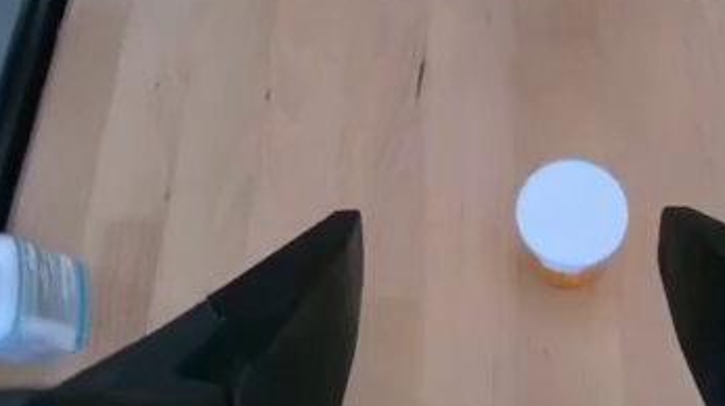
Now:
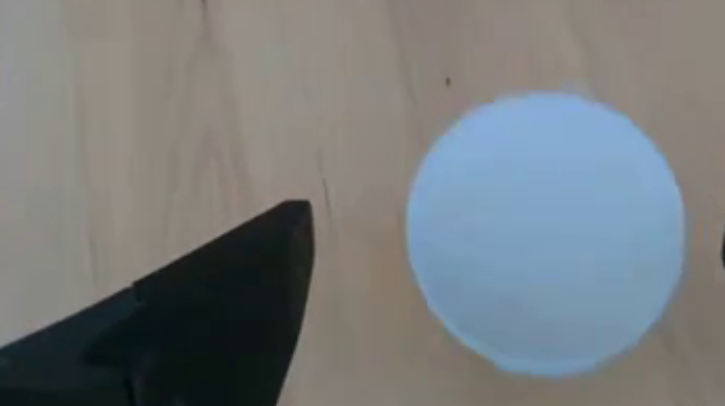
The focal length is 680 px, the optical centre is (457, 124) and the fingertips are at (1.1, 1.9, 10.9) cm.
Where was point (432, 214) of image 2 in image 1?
[526, 219]
